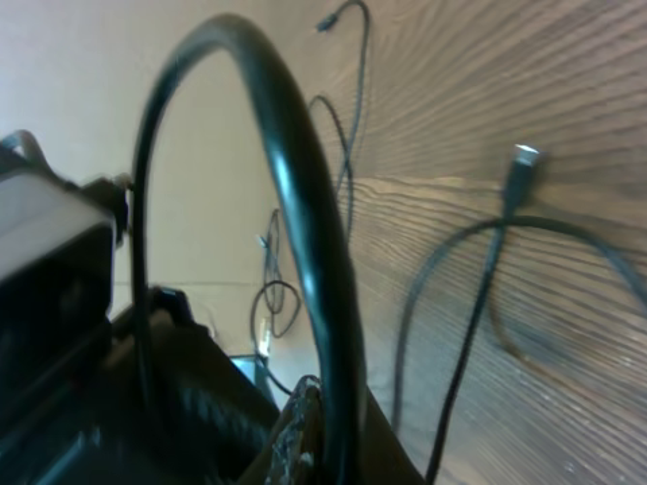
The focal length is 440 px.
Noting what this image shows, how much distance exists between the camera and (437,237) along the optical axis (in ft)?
0.919

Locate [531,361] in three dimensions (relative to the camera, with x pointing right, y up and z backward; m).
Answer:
(0.098, -0.056, -0.201)

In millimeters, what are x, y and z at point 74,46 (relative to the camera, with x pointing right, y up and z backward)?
(-419, 332, -751)

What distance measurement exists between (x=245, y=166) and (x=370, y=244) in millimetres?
535

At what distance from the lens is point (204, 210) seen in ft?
2.781

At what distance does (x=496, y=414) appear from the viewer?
0.223 m

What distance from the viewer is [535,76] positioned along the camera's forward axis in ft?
0.655

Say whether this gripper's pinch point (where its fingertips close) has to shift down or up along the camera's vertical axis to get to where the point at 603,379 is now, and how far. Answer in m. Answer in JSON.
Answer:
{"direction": "down", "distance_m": 0.019}

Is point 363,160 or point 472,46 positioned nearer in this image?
point 472,46

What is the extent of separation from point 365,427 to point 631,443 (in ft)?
0.472

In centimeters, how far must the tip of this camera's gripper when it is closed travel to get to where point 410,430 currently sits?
24.6

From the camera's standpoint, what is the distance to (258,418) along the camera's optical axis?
133mm

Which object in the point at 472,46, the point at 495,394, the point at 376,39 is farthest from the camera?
the point at 376,39

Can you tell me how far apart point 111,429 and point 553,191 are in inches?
7.47

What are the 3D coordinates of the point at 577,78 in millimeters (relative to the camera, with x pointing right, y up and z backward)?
(107, 69, -178)

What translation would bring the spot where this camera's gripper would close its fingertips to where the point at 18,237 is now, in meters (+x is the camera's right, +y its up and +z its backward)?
(-0.070, 0.035, -0.002)

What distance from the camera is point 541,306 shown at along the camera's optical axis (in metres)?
0.196

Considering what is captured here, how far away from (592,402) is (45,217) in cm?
19.7

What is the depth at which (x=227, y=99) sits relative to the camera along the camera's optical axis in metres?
0.834

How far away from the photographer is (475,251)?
243 mm

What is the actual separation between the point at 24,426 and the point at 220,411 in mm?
50

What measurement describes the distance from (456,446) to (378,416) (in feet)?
0.709

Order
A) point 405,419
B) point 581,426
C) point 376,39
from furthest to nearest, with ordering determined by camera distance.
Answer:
point 376,39
point 405,419
point 581,426

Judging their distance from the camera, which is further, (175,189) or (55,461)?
(175,189)

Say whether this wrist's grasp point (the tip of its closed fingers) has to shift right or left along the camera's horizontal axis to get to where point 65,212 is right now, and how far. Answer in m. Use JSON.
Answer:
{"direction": "left", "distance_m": 0.065}

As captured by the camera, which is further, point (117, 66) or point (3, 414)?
point (117, 66)

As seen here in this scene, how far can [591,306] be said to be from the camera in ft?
0.559
